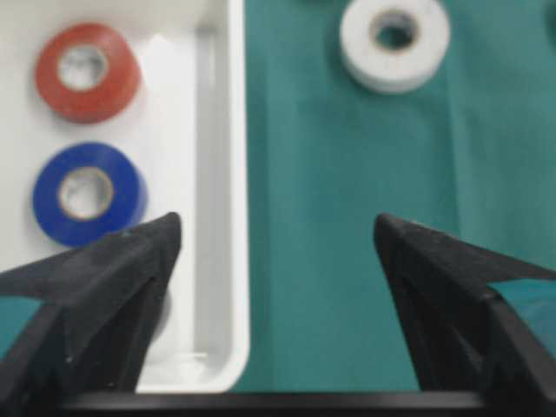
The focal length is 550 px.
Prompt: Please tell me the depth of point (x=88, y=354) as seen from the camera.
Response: 12.5 centimeters

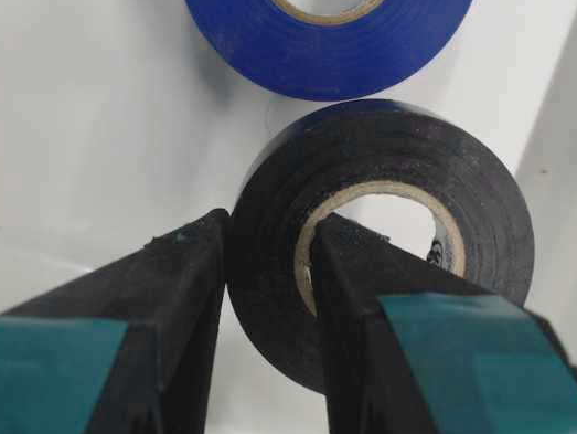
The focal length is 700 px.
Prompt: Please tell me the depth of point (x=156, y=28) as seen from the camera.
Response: 19.2 centimeters

